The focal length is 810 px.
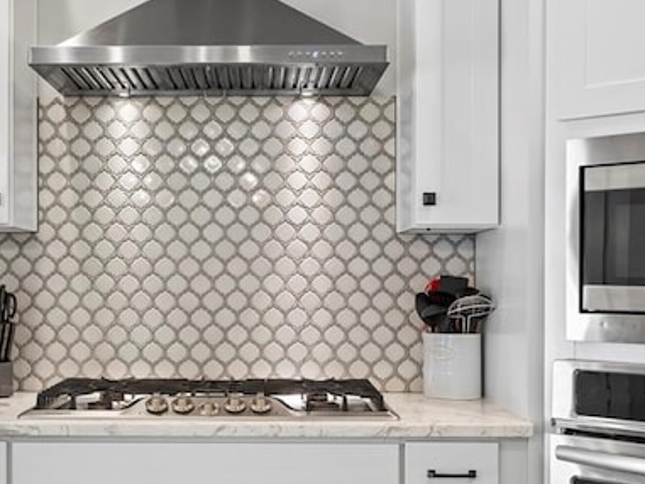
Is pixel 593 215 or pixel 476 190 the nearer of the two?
pixel 593 215

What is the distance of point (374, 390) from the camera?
2385 mm

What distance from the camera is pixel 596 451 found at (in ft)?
6.36

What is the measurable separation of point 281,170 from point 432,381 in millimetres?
829

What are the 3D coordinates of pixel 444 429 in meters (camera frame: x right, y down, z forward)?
(0.30, 0.47, 2.05)

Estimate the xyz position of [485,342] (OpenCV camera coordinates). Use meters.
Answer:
(0.49, 0.31, 2.53)

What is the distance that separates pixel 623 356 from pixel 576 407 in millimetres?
162

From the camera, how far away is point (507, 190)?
2.32 metres

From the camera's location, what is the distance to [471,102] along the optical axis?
7.76ft

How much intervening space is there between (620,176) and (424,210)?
1.89 ft

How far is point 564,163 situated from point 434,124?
449mm

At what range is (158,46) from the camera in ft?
7.19

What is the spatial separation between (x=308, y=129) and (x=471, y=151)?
565mm

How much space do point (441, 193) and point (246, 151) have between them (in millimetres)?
669

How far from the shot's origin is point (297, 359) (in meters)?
2.63

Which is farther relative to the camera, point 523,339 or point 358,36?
point 358,36

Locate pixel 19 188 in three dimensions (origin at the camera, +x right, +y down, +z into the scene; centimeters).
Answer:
(-91, -16, 234)

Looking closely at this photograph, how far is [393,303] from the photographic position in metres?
2.67

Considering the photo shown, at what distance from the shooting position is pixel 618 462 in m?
1.90

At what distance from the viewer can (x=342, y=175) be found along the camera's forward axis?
2.67 m

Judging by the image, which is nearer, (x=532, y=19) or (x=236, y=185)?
(x=532, y=19)
